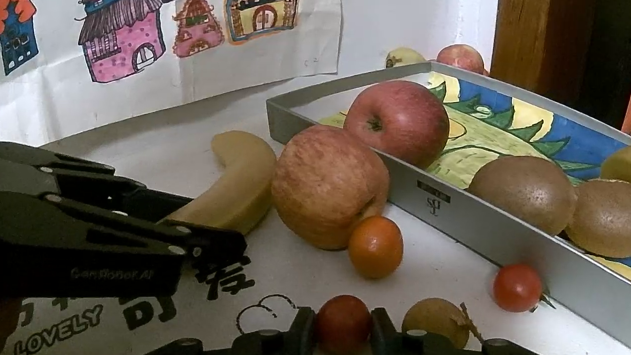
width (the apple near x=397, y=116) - 68 millimeters.
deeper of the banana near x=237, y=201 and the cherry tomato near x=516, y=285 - The banana.
